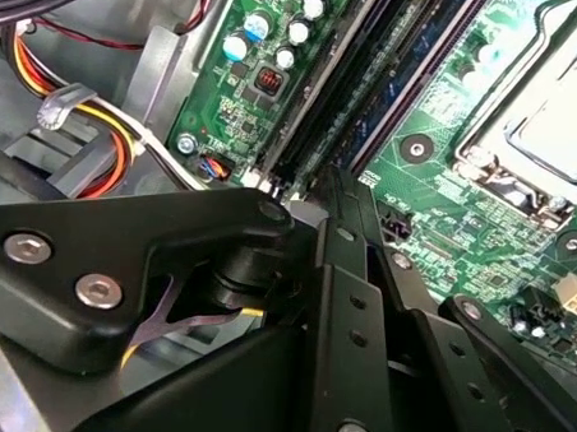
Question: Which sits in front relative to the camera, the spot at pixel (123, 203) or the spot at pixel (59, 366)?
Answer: the spot at pixel (59, 366)

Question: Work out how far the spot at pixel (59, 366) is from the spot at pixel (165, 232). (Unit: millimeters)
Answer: 30 mm

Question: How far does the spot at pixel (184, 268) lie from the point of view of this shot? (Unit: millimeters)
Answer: 102 mm

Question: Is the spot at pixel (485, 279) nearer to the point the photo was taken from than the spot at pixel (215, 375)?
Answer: no

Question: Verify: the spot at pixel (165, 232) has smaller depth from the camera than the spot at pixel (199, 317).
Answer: yes

